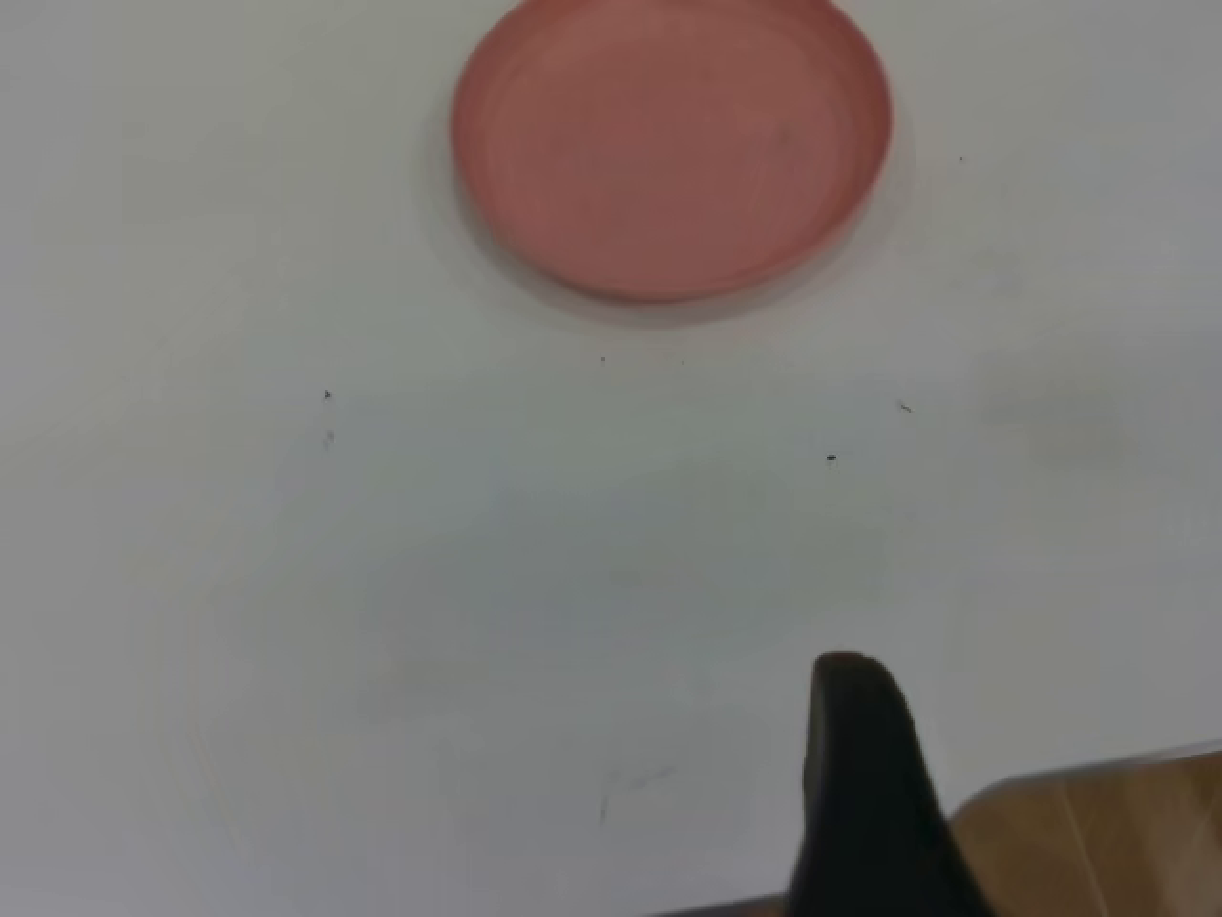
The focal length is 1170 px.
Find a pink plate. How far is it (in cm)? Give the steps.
Pixel: (655, 148)
Endpoints: (455, 149), (886, 149)
Size in the image = 886 − 455 = 431 px
True size ≈ 19.4 cm
Depth = focal length × true size / size in the image = 1170 × 19.4 / 431 = 52.7 cm
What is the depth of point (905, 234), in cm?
51.6
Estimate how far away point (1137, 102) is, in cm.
54.4
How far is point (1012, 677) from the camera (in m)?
0.427
